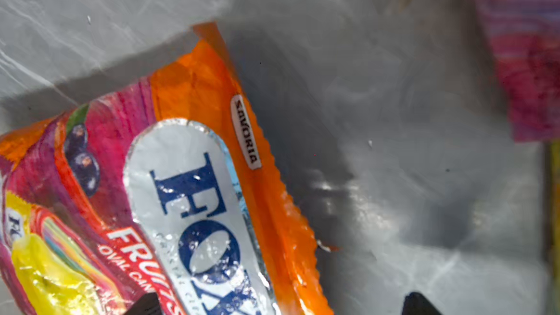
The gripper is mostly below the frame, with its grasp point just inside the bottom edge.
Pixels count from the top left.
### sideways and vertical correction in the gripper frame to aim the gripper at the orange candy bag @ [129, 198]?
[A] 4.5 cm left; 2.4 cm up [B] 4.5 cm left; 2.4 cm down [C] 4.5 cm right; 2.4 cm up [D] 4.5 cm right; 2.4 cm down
A

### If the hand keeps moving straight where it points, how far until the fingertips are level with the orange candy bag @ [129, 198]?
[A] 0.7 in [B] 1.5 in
A

